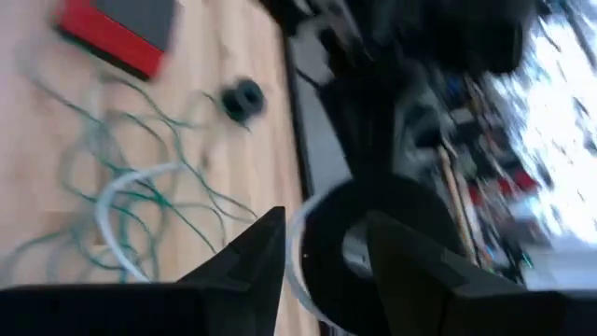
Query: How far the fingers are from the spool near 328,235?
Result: 0.032 metres
